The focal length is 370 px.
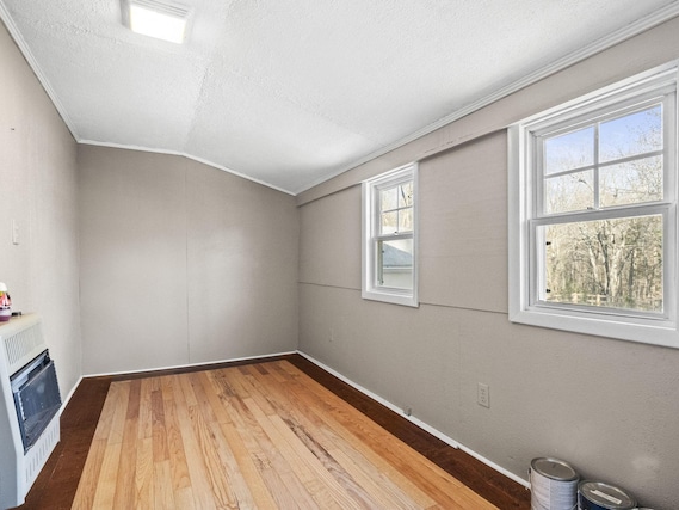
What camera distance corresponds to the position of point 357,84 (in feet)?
7.63

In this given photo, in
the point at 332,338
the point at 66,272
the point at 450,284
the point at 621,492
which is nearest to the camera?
the point at 621,492

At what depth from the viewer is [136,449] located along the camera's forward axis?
2.44 meters

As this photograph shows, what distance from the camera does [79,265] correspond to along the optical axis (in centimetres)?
390

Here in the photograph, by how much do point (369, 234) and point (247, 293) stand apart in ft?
6.46

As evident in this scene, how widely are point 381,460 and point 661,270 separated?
1771 millimetres

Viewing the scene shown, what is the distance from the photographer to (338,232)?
4.08 meters

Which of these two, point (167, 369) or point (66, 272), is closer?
point (66, 272)

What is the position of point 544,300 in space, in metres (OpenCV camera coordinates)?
(1.12, 0.25, 2.05)

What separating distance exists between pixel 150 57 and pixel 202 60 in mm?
324

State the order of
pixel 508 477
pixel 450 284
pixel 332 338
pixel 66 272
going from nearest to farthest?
pixel 508 477 → pixel 450 284 → pixel 66 272 → pixel 332 338

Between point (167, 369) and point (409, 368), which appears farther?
point (167, 369)

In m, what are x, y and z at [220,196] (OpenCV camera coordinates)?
(-1.46, -0.72, 4.57)

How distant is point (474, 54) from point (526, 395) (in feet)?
5.91

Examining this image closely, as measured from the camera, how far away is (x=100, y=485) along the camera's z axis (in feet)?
6.75

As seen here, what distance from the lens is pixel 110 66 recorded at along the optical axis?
8.04 feet

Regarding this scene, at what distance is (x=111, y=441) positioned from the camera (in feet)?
8.40

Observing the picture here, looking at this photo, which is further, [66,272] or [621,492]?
[66,272]

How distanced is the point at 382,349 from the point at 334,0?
101 inches

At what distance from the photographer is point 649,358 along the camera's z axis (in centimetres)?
153

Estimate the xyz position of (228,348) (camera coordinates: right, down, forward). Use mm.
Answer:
(-1368, 1147, 4595)

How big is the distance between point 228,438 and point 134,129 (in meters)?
2.95

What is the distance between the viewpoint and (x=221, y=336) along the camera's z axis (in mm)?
4560
